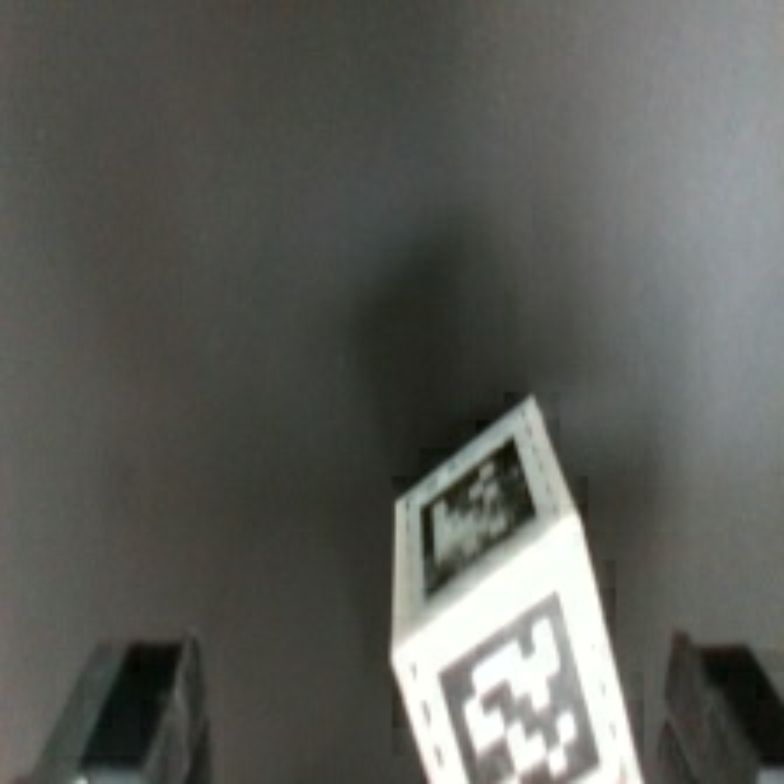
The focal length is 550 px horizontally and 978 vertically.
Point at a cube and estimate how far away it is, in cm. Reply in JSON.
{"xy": [505, 666], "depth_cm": 8.4}
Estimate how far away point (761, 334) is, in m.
0.106
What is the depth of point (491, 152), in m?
0.101
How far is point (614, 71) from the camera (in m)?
0.099
